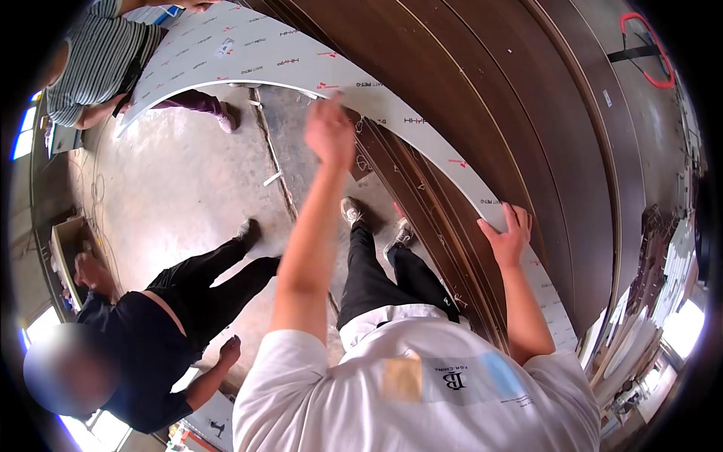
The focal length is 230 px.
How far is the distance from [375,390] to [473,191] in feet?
1.37

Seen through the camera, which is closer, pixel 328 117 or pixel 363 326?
pixel 328 117

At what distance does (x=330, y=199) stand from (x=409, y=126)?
211 millimetres

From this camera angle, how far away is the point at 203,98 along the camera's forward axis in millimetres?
912

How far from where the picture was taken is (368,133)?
51.8 centimetres

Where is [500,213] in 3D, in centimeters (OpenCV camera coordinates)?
(30.9, -3.6, 45.0)

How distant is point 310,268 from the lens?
0.37m

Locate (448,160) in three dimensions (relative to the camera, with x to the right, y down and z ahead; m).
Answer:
(0.177, -0.139, 0.435)

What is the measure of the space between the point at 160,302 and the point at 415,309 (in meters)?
0.80

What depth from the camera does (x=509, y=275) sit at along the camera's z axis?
0.43 m

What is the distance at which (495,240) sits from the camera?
0.45 metres

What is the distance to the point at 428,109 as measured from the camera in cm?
41.0

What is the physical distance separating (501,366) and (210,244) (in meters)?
1.82

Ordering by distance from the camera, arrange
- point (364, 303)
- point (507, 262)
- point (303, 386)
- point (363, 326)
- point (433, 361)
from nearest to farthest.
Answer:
1. point (303, 386)
2. point (433, 361)
3. point (507, 262)
4. point (363, 326)
5. point (364, 303)

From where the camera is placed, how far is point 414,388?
0.21m

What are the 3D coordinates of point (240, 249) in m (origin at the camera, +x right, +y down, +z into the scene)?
(-0.801, 0.131, 1.376)

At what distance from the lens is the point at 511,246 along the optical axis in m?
0.42

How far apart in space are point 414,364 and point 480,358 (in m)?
0.11

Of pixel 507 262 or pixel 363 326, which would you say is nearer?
pixel 507 262

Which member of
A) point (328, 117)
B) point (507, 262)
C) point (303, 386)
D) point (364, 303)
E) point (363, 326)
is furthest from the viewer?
point (364, 303)

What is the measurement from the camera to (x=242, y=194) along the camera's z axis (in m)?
1.41

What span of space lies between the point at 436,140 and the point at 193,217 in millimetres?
1690

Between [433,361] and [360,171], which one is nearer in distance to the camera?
[433,361]
